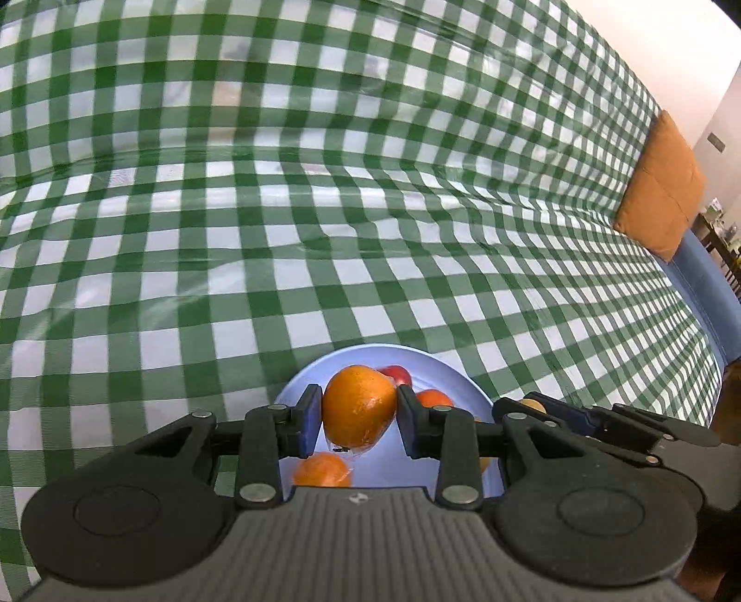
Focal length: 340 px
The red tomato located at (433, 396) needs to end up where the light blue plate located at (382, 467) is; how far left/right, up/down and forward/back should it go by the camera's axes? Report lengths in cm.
left 3.8, down 5.0 and back 1.5
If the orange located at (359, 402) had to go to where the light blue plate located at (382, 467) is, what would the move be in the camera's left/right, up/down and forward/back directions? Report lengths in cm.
right 1.6, down 7.7 and forward 9.7
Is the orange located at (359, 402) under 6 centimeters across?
Yes.
